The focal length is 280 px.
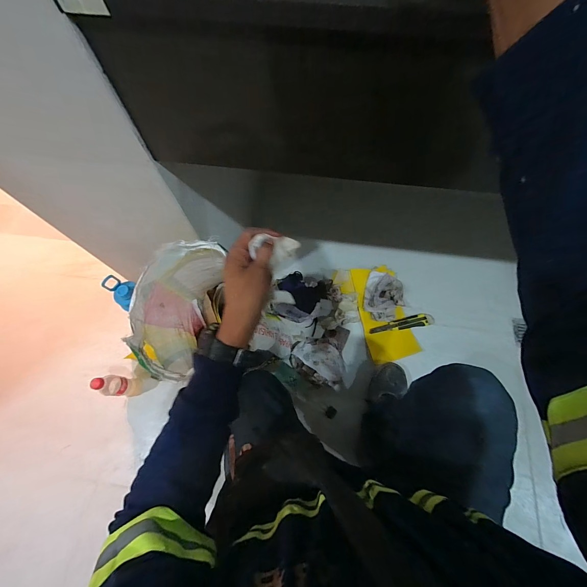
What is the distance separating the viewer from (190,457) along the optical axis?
0.340m

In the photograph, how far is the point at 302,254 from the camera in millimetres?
1062

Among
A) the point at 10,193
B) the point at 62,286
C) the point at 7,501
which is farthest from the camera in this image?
the point at 62,286

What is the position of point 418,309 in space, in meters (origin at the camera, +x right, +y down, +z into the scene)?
(0.439, 0.054, 0.989)

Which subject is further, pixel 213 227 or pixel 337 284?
pixel 337 284

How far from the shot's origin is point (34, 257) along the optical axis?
1.064 metres

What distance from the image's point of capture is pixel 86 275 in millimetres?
1036

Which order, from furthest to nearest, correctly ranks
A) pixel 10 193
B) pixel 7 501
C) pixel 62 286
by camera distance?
pixel 62 286, pixel 7 501, pixel 10 193

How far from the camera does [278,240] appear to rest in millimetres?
397

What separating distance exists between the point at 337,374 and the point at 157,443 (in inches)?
24.13

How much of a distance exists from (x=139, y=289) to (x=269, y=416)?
1.207 ft

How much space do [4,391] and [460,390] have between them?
128.3 centimetres

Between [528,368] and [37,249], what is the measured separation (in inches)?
57.93

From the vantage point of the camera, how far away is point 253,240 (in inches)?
14.92

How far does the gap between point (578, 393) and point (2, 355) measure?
139.0 cm

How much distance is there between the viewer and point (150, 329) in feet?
1.919

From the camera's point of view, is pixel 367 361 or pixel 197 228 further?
pixel 367 361

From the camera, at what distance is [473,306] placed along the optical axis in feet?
2.733

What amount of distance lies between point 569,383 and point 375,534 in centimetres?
20.3

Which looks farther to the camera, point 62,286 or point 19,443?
point 62,286

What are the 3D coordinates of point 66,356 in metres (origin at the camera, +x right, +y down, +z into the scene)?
(-0.755, 0.208, 0.938)

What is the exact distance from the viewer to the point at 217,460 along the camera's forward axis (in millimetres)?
366

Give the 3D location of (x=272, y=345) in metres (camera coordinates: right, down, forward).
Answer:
(-0.054, 0.131, 0.714)
